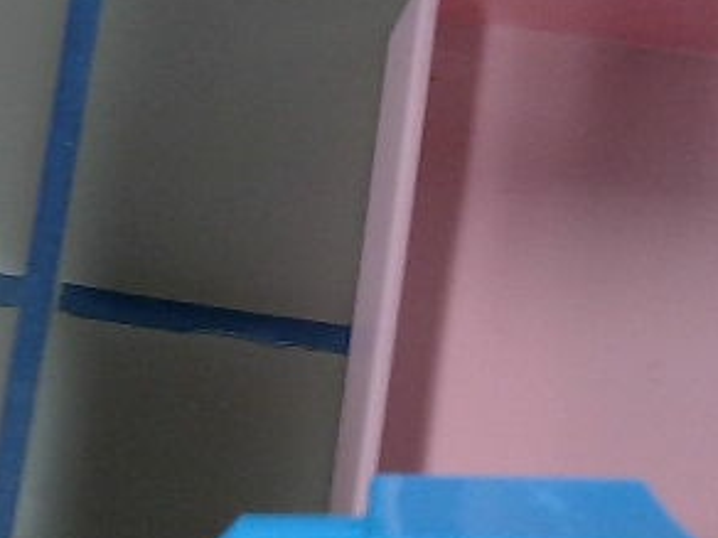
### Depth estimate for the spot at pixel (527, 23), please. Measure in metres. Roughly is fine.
0.37m.

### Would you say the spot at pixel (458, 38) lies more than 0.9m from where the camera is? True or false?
False.

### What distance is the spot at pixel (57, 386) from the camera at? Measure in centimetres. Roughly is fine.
37cm.

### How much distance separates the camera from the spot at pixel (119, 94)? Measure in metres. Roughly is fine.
0.36m.

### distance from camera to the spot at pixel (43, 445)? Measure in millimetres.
372mm.

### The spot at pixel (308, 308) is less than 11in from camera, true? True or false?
False.

